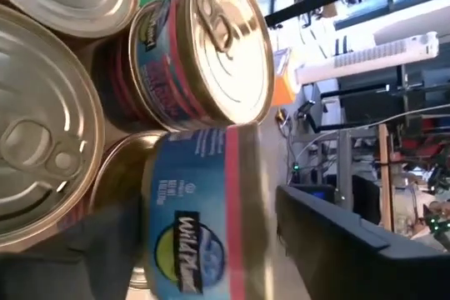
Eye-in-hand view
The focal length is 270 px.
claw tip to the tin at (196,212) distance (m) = 0.024
